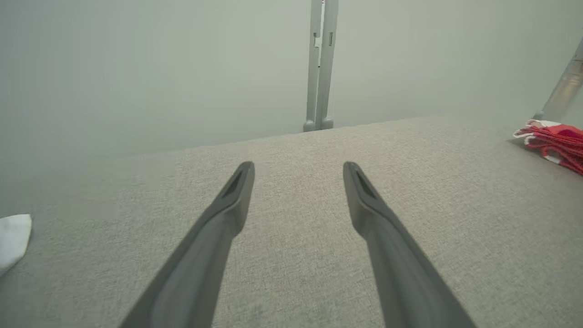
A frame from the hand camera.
Q1. distance camera the grey post located at x=324, y=69
(Unit: centimeters)
A1. 67.3 centimeters

Q2. Is pixel x=148, y=42 nearer the camera than pixel x=387, y=12 is? Answer yes or no.
A2. Yes

Q3. From the camera, how far is pixel x=491, y=12? (Unit: centimeters)
A3. 71.2 centimeters

Q4. Compare the depth of pixel x=284, y=63 and pixel x=172, y=21; which is closer to the camera?
A4. Pixel x=172, y=21

Q5. What's the depth of pixel x=394, y=156 in this frame? (Unit: centimeters)
A5. 32.9 centimeters

Q6. How far away from the viewer does pixel x=508, y=184 sit? (Unit: centimeters)
A6. 27.9 centimeters

Q7. Find the real distance, not the image one, between the grey post located at x=324, y=69 and pixel x=508, y=184. (Unit: centimeters)
A7. 53.0 centimeters

Q8. What's the distance between pixel x=491, y=12 and pixel x=148, y=42? (Unit: centimeters)
A8. 105.4 centimeters

